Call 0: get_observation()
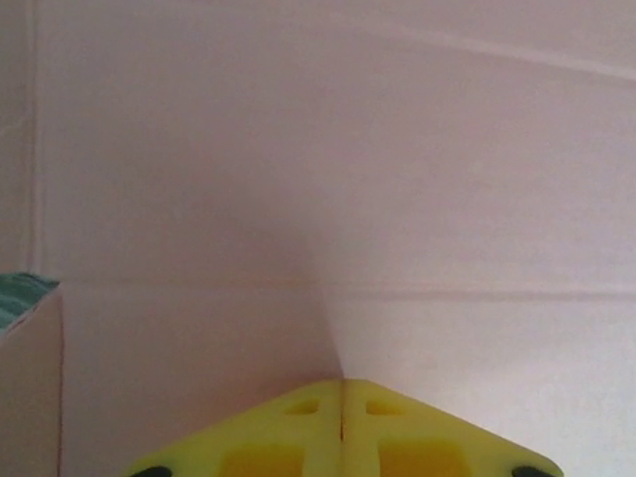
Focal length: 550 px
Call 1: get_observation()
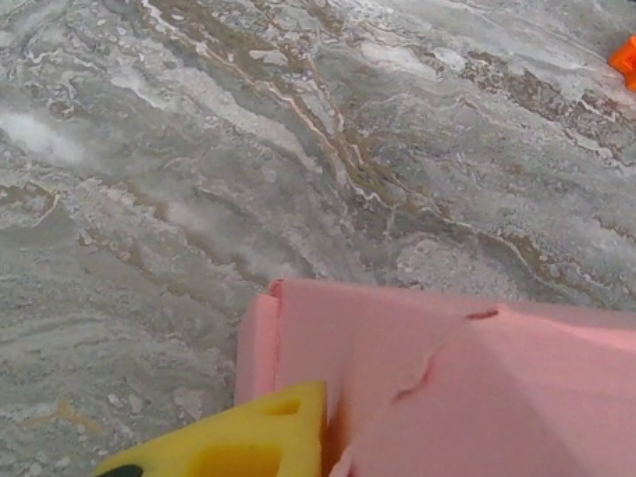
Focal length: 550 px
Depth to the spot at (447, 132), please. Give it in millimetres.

246 mm.

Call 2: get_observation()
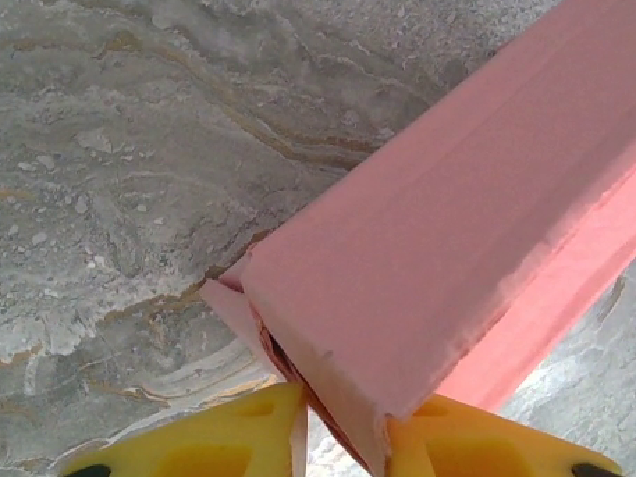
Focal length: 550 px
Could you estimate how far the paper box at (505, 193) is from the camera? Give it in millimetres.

85 mm.

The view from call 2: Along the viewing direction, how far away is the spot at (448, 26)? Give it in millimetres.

216 mm.

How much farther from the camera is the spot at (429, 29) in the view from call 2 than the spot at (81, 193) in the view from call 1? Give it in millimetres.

28 mm.

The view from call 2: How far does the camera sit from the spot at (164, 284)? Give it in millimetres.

183 mm.

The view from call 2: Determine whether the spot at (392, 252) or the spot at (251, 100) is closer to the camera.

The spot at (392, 252).

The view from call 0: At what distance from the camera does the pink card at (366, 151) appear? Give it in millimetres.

87 mm.

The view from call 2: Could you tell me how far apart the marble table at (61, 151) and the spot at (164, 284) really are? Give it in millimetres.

53 mm.

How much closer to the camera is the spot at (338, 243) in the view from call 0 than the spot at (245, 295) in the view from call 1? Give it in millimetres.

98 mm.

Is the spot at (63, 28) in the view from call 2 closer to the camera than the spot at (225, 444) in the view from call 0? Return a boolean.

False

